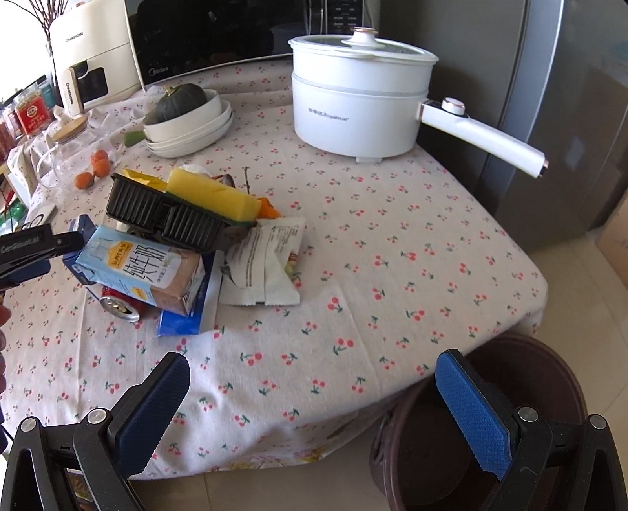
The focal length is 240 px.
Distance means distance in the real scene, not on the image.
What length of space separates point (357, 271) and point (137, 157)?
0.48 metres

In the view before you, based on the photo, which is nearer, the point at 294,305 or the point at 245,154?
the point at 294,305

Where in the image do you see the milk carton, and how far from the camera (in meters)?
(141,271), 0.195 meters

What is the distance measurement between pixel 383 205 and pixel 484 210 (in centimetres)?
15.4

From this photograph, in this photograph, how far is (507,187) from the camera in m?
0.37

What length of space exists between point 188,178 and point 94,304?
0.669ft

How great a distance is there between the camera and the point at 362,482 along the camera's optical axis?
1.248 feet

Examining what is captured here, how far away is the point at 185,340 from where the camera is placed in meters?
0.23

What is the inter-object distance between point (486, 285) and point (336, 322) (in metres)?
0.17

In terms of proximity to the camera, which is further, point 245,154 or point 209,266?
point 245,154

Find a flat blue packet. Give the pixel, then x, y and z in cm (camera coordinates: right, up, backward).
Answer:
(184, 314), at (-10.9, -4.5, -21.2)

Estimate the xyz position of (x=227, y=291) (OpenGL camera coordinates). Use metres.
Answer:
(-0.077, -0.027, -0.239)

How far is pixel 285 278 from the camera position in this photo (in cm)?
24.4

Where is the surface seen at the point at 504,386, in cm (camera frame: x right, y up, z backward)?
(24.9, -16.2, -25.9)

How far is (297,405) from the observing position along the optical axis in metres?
0.19

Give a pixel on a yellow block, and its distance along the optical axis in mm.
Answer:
(212, 194), 234 mm

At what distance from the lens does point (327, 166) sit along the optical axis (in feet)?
1.20

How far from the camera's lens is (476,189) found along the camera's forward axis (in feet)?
1.48

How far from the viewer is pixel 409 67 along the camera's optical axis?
0.27m
